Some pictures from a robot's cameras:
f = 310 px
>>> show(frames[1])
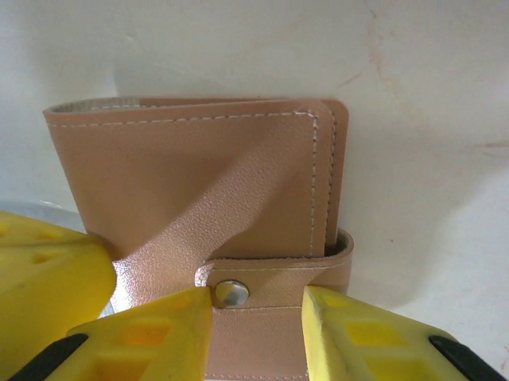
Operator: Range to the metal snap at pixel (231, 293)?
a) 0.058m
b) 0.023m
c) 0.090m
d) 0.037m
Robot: c
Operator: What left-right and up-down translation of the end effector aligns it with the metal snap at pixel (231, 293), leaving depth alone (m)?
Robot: left by 0.007m / up by 0.005m
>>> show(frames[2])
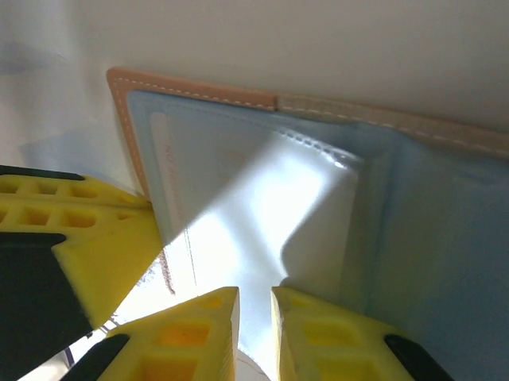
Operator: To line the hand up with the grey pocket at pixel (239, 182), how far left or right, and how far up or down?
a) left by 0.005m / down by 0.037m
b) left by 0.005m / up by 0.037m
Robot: b
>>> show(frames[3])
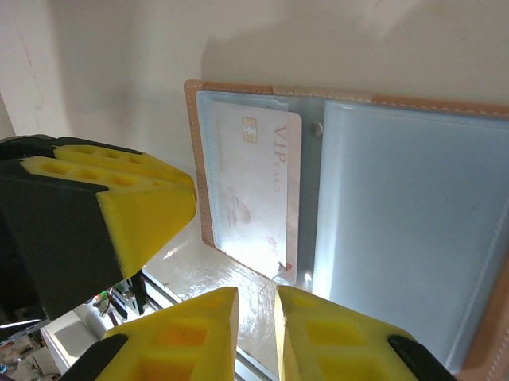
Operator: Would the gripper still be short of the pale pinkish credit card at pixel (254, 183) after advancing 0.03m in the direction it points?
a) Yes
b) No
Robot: a
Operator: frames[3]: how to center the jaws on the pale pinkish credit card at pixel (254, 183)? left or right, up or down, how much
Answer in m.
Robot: left by 0.001m / up by 0.009m
